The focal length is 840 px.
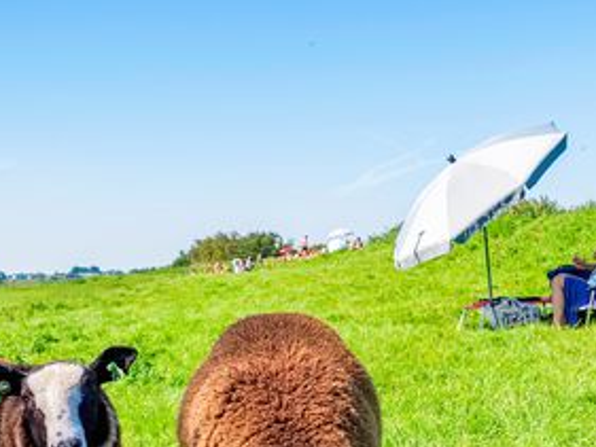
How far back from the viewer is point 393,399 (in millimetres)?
8691

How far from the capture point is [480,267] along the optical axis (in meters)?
21.5

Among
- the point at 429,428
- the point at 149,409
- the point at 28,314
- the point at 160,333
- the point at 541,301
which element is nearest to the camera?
the point at 429,428

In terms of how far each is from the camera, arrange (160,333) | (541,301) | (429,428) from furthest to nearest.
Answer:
(160,333) → (541,301) → (429,428)

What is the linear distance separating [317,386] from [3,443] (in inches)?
66.0

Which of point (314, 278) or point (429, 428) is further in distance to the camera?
point (314, 278)

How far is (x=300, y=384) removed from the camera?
4630 mm

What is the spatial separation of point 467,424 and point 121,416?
4.20 m

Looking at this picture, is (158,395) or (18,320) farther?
(18,320)

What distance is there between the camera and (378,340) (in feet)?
40.9

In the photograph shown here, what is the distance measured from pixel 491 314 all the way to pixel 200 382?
28.1 ft

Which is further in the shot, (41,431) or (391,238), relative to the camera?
(391,238)

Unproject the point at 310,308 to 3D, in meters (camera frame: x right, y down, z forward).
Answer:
(0.29, 1.88, 18.19)

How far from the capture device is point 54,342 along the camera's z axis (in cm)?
1692

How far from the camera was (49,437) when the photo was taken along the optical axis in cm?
384

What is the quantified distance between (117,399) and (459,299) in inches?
323

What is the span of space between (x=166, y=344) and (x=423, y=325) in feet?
15.1

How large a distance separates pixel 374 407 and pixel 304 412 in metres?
0.81

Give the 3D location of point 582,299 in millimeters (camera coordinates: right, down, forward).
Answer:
(4267, 1156, 12318)

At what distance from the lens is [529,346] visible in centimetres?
1057

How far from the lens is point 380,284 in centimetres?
2147

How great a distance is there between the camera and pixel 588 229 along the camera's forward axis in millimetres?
21232

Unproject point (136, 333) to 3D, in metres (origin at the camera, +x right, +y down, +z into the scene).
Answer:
(-3.14, 2.18, 16.32)
